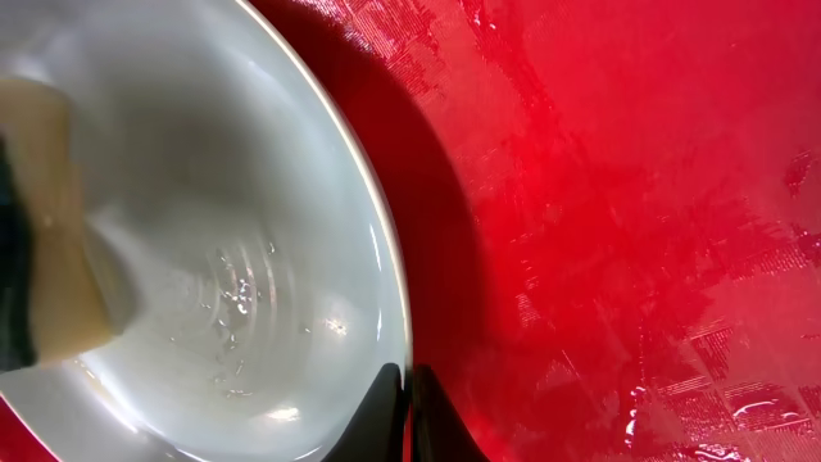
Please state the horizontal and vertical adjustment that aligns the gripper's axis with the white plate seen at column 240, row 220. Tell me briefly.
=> Go 1.8 inches to the left and 1.0 inches up.
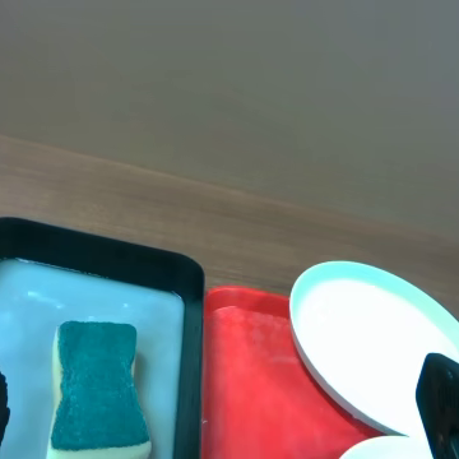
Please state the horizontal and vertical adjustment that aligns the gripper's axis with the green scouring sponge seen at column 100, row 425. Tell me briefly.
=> Go 2.4 inches to the left and 4.9 inches down.
